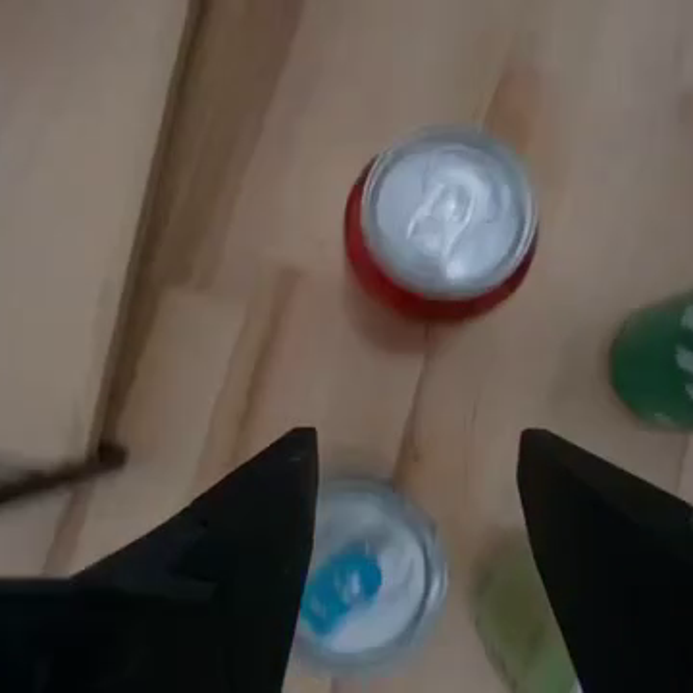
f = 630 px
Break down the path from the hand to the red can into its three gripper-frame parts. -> Right 1.3 centimetres, up 3.1 centimetres, forward 9.7 centimetres.
